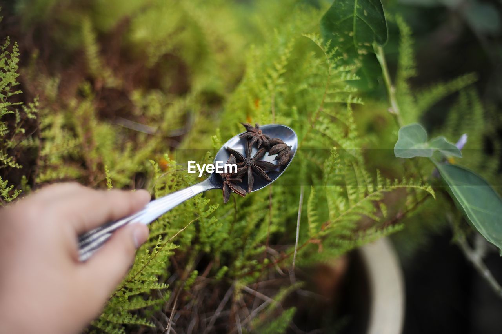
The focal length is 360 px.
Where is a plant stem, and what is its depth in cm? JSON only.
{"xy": [389, 84], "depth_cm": 24.6}
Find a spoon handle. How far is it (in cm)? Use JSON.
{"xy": [139, 216], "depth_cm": 16.5}
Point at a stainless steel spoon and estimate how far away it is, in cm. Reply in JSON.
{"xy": [190, 192], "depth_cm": 18.5}
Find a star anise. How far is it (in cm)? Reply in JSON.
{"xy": [253, 164], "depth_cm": 20.5}
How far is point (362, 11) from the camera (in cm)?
21.9
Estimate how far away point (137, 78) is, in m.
0.313
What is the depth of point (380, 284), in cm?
25.8
